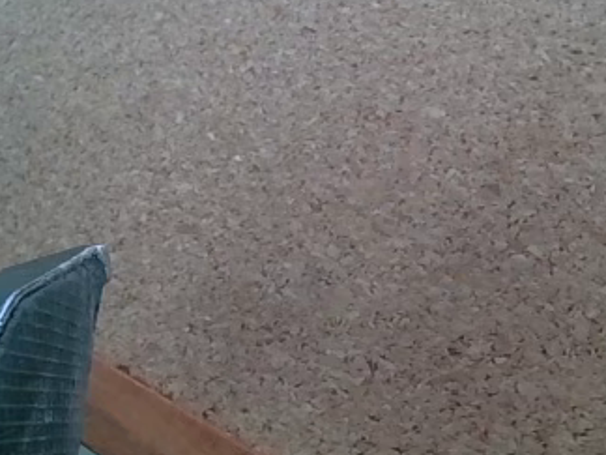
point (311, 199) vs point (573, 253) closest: point (573, 253)
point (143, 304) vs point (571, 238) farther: point (143, 304)
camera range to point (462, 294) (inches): 6
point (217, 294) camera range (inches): 7
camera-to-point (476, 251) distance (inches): 7
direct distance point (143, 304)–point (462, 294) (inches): 3
